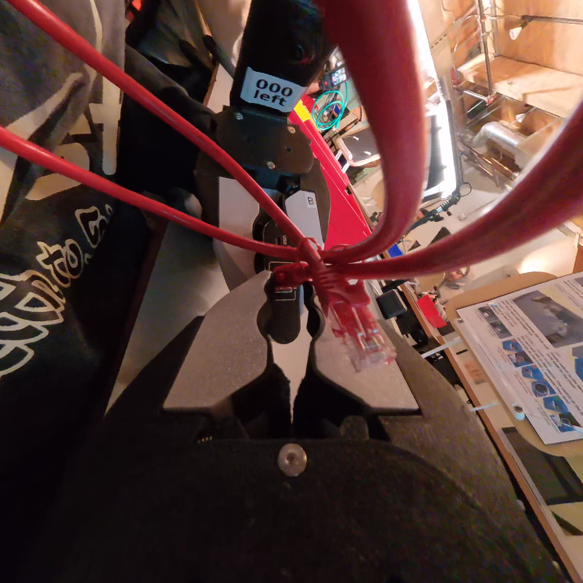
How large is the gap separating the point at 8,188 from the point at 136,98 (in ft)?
0.190

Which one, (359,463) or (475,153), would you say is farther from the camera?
(475,153)

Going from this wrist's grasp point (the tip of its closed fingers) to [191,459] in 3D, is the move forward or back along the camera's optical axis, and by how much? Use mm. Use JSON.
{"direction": "back", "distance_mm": 95}

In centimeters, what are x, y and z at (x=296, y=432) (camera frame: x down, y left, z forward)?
(11.8, -0.4, 20.5)

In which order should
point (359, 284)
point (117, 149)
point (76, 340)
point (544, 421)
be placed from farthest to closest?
point (544, 421) > point (117, 149) > point (76, 340) > point (359, 284)

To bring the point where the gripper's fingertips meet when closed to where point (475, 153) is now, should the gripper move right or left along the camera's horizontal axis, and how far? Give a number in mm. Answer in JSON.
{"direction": "right", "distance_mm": 3472}

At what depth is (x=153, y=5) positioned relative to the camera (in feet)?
2.284

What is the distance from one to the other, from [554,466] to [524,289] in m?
2.067

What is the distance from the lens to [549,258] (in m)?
4.191

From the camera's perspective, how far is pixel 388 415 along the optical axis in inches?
2.46

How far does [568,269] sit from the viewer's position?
4544 millimetres

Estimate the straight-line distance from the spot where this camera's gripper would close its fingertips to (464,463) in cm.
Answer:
10.9

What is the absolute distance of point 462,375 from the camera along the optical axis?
153.2 centimetres

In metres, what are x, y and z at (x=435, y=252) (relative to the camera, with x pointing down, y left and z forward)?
(-0.009, -0.034, 0.058)

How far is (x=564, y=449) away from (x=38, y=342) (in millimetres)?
690

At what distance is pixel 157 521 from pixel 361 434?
0.043m

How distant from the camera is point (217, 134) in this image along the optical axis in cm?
16.2

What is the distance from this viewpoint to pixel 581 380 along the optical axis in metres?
0.442

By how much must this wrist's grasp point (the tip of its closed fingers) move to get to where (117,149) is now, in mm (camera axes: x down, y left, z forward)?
(-102, 134, 45)

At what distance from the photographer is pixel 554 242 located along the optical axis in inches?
152.63

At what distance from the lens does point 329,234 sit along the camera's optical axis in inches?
20.18

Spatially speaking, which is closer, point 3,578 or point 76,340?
point 3,578

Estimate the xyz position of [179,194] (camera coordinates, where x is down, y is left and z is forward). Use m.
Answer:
(-0.095, 0.111, 0.241)

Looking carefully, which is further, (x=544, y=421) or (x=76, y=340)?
(x=544, y=421)

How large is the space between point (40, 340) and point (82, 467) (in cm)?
9.1

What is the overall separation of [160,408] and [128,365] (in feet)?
0.292

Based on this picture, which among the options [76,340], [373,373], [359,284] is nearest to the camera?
[373,373]
